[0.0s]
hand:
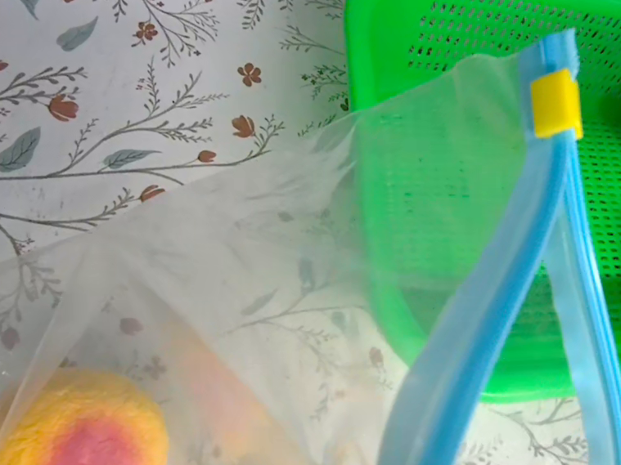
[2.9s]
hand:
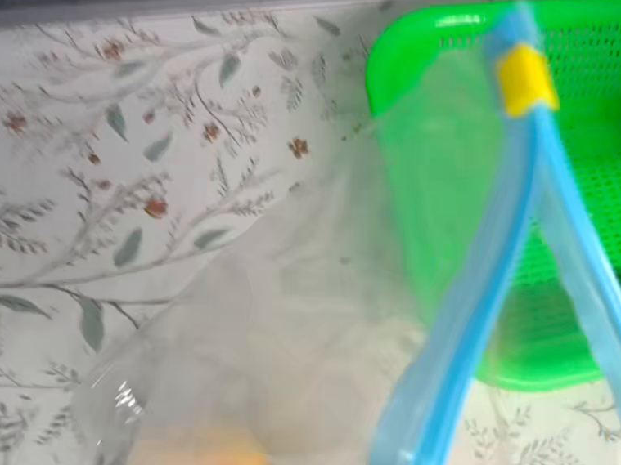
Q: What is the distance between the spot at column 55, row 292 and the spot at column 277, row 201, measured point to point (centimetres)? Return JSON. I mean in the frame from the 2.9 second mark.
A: {"result_cm": 16.0}
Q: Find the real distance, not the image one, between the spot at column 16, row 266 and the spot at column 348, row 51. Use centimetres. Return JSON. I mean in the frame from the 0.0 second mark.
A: {"result_cm": 20.9}
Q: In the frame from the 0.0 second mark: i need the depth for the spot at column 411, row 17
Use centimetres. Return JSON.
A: {"result_cm": 35.8}
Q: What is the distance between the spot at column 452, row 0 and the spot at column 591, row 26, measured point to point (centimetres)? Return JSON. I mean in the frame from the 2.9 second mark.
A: {"result_cm": 17.0}
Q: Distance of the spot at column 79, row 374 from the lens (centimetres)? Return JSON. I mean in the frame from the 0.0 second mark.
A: {"result_cm": 28.7}
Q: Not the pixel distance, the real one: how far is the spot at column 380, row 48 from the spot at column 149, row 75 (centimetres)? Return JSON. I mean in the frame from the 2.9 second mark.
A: {"result_cm": 20.8}
